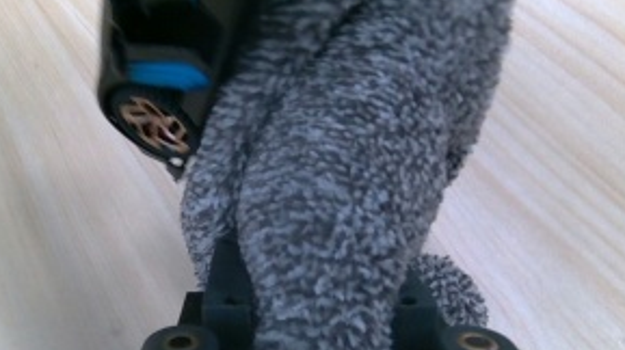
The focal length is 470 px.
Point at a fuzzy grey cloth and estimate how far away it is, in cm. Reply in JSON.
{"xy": [342, 249], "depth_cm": 7.1}
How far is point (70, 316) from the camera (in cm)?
17.4
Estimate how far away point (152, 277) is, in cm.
17.4
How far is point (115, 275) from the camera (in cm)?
17.7
